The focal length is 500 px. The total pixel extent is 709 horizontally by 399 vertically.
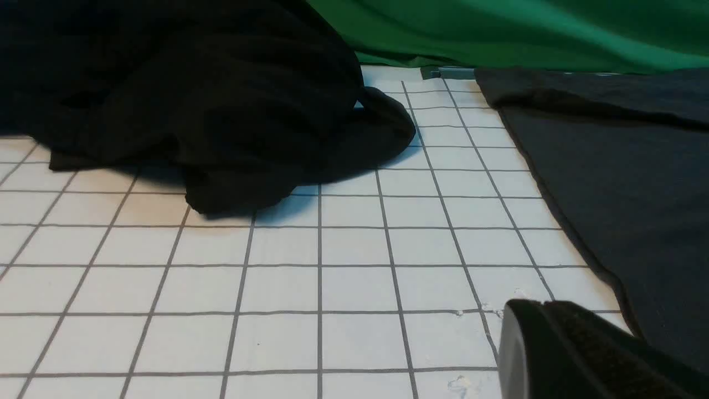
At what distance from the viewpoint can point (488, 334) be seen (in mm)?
276

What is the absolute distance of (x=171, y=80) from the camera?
35.5cm

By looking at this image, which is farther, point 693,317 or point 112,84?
point 112,84

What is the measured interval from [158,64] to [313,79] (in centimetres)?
11.3

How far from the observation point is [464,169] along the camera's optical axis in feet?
1.325

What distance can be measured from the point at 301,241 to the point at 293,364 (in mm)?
92

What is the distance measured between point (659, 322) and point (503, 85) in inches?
10.97

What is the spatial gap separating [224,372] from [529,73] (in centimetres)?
41.6

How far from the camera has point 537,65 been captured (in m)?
0.581

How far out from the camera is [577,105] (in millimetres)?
464

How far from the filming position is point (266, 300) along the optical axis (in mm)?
291

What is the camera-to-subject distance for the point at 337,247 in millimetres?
325

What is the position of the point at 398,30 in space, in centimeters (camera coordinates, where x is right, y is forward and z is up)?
(4.5, 54.5, 19.1)

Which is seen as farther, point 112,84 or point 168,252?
point 112,84

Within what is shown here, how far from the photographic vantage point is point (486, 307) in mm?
294

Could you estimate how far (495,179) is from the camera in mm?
396

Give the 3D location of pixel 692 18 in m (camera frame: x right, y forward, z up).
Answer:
(0.386, 0.575, 0.216)

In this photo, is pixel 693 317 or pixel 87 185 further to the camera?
pixel 87 185

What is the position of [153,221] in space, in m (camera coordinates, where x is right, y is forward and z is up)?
(-0.140, 0.346, -0.011)

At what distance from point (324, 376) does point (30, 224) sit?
0.764 feet

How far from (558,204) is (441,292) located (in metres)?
0.131
